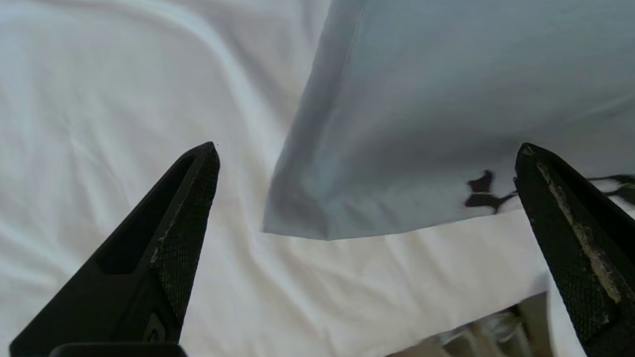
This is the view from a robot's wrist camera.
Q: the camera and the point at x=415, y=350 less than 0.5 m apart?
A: yes
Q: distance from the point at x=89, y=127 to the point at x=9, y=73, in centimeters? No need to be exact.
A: 6 cm
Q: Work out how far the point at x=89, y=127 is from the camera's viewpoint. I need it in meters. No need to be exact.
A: 0.27 m
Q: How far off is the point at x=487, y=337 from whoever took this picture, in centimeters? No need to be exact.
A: 33 cm
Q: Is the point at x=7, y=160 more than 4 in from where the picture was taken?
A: yes
